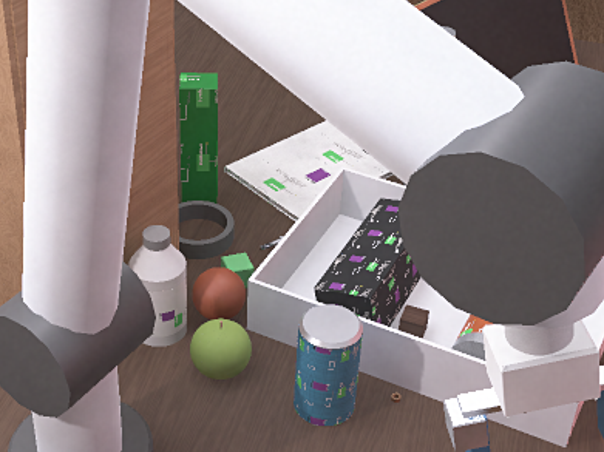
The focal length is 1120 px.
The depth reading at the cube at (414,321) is four feet.
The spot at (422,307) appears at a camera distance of four feet.
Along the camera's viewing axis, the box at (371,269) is four feet out.
